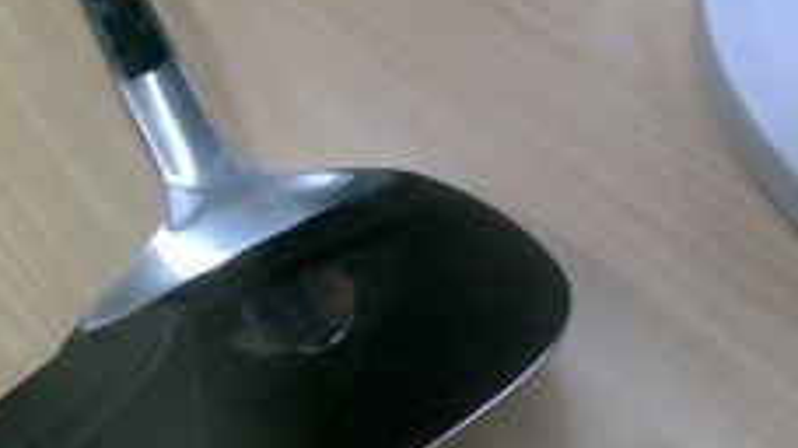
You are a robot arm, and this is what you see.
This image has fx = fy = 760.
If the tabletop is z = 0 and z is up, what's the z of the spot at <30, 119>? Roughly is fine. 0 mm
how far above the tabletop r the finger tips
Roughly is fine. 44 mm
